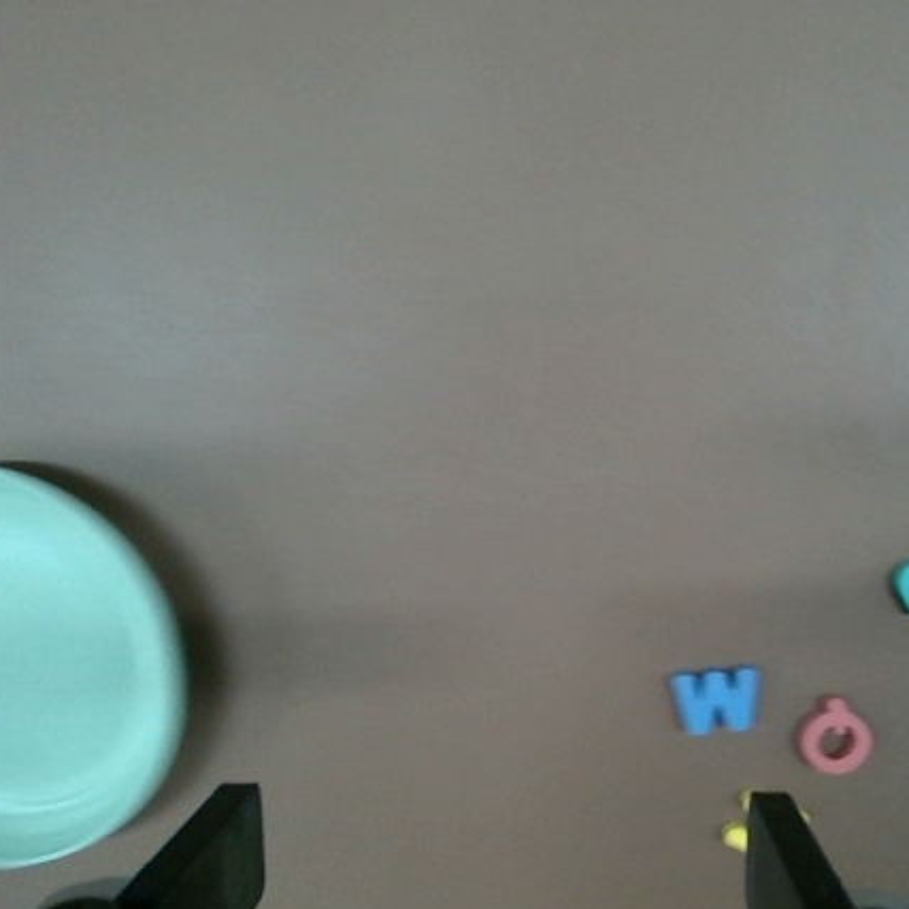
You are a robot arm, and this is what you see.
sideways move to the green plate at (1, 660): Left: 0.264 metres
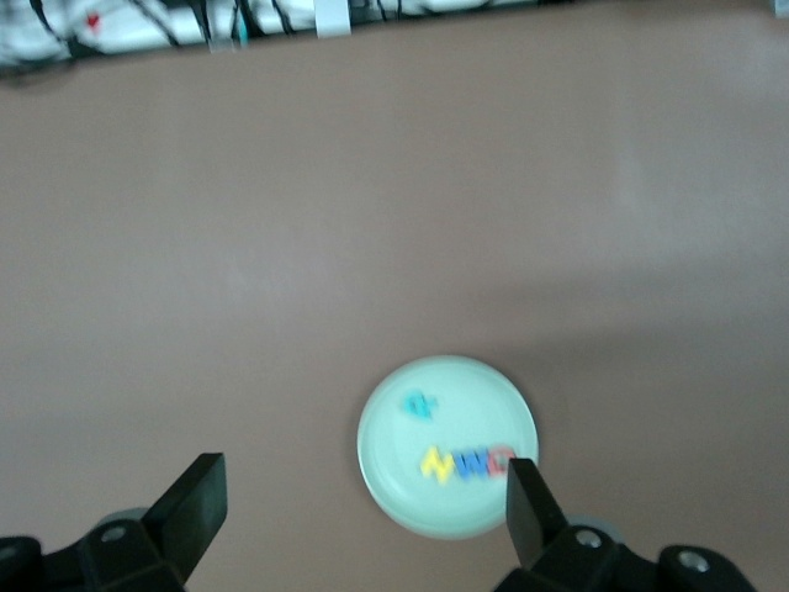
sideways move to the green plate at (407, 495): Right: 0.020 metres
